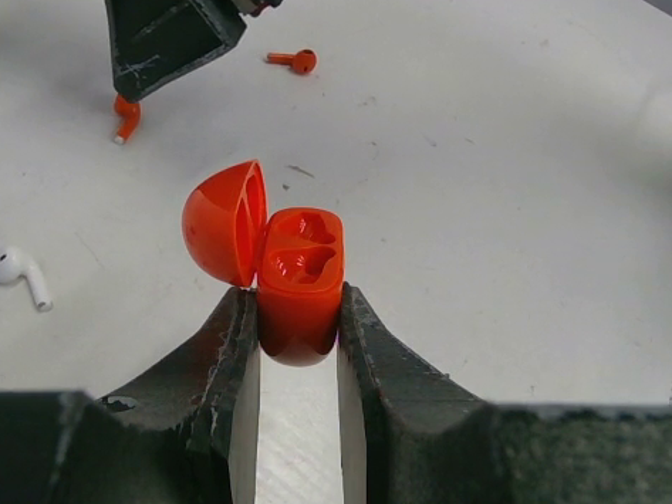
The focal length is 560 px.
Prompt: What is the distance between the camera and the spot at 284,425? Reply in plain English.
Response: Roughly 0.233 m.

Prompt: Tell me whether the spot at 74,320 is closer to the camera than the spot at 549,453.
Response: No

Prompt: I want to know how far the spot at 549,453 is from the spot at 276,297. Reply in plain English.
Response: They're about 0.095 m apart.

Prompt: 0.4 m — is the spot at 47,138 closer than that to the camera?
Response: Yes

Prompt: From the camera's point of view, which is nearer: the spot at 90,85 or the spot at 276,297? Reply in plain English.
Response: That's the spot at 276,297.

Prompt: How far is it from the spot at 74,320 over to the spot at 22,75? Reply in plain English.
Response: About 0.151 m.

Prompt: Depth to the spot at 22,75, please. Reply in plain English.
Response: 0.288 m, roughly.

